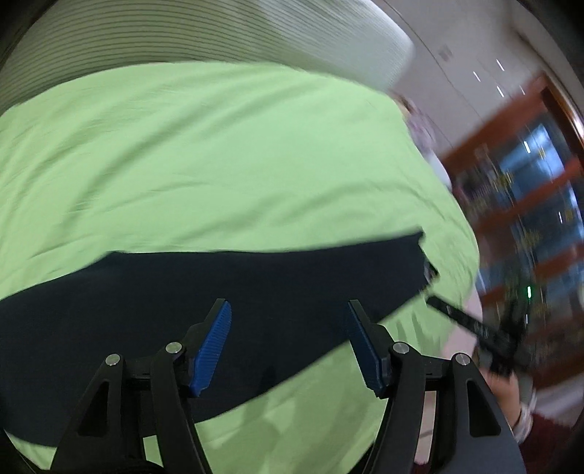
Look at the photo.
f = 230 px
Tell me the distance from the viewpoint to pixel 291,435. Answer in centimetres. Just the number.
17.8
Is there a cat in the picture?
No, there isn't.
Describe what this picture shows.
A dark piece of clothing lies spread on a light green sheet, with gripper fingers in front and a person's hand at the right near another gripper.
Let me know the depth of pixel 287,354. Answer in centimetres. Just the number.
22.0
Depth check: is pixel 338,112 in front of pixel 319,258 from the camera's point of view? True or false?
False.
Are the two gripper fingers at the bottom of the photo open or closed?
The gripper is open, with its two fingers spread apart.
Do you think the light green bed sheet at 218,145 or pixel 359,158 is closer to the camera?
light green bed sheet at 218,145
